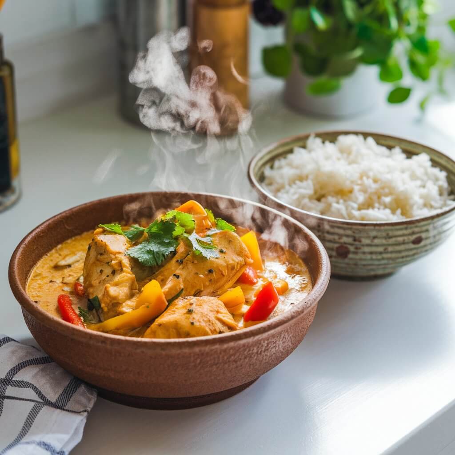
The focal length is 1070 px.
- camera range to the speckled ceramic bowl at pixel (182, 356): 0.58 metres
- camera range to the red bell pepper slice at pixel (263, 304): 0.64 metres
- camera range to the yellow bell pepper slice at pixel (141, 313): 0.62 metres
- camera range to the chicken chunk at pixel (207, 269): 0.64 metres
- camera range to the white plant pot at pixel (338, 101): 1.09 metres
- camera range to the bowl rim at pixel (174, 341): 0.58 metres
